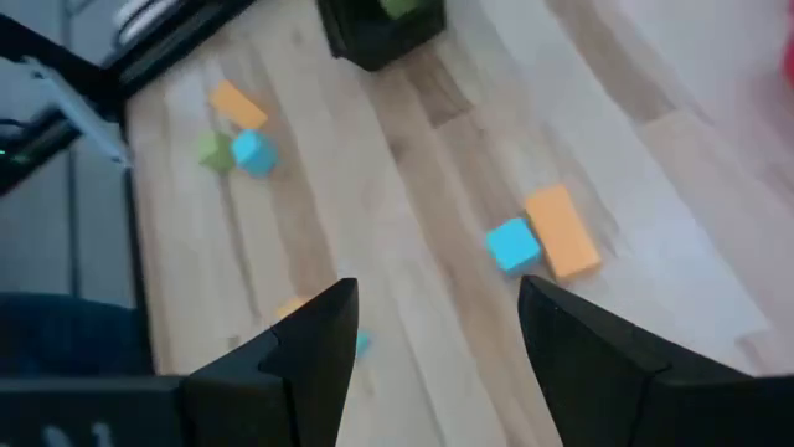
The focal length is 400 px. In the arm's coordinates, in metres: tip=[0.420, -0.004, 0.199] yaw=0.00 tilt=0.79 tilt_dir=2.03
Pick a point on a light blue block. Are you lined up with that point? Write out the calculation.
Light blue block: pixel (514, 247)
Where the gripper would land if lowered straight down: (534, 337)
Gap right in the image ≈ -0.004 m
Gap up in the image ≈ 0.058 m
Image right, in the arm's axes = (cos(yaw), sin(yaw)) = (cos(0.00), sin(0.00)) = (1.000, 0.000)
Image up, in the arm's axes = (-sin(yaw), cos(yaw)) = (0.000, 1.000)
Move = gap right × image right + gap up × image up = -0.004 × (1.000, 0.000) + 0.058 × (0.000, 1.000) = (-0.004, 0.058) m
Target = tip + move = (0.420, -0.004) + (-0.004, 0.058) = (0.416, 0.054) m
Length of the move = √((-0.004)² + 0.058²) = 0.058 m
Lined up (within 0.02 m)? 0.058 ≥ 0.02, so no
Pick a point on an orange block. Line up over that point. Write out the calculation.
Orange block: pixel (568, 247)
Where the gripper would land if lowered straight down: (534, 337)
Gap right in the image ≈ 0.031 m
Gap up in the image ≈ 0.055 m
Image right, in the arm's axes = (cos(yaw), sin(yaw)) = (cos(0.00), sin(0.00)) = (1.000, 0.000)
Image up, in the arm's axes = (-sin(yaw), cos(yaw)) = (0.000, 1.000)
Move = gap right × image right + gap up × image up = 0.031 × (1.000, 0.000) + 0.055 × (0.000, 1.000) = (0.031, 0.055) m
Target = tip + move = (0.420, -0.004) + (0.031, 0.055) = (0.451, 0.051) m
Length of the move = √(0.031² + 0.055²) = 0.063 m
Lined up before the move (within 0.02 m)? 0.063 ≥ 0.02, so no
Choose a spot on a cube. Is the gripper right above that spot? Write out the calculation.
Cube: pixel (216, 159)
Where the gripper would land if lowered straight down: (534, 337)
Gap right in the image ≈ -0.303 m
Gap up in the image ≈ 0.188 m
Image right, in the arm's axes = (cos(yaw), sin(yaw)) = (cos(0.00), sin(0.00)) = (1.000, 0.000)
Image up, in the arm's axes = (-sin(yaw), cos(yaw)) = (0.000, 1.000)
Move = gap right × image right + gap up × image up = -0.303 × (1.000, 0.000) + 0.188 × (0.000, 1.000) = (-0.303, 0.188) m
Target = tip + move = (0.420, -0.004) + (-0.303, 0.188) = (0.117, 0.184) m
Length of the move = √((-0.303)² + 0.188²) = 0.357 m
Lined up (within 0.02 m)? 0.357 ≥ 0.02, so no
